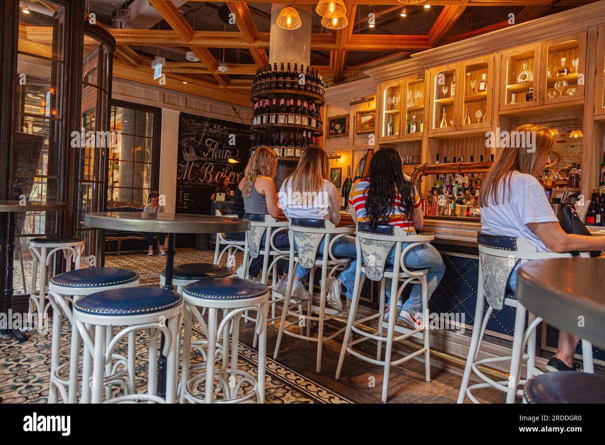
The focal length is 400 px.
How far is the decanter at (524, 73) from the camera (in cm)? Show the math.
Opposite edges: (524, 62), (524, 83)
Actual size ≈ 24.4 cm
Size in the image = 83 − 62 = 21 px
Depth = focal length × actual size / size in the image = 400 × 24.4 / 21 = 464.8 cm
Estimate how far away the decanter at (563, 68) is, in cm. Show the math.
Opposite edges: (562, 57), (562, 76)
Actual size ≈ 20.8 cm
Size in the image = 76 − 57 = 19 px
Depth = focal length × actual size / size in the image = 400 × 20.8 / 19 = 437.9 cm
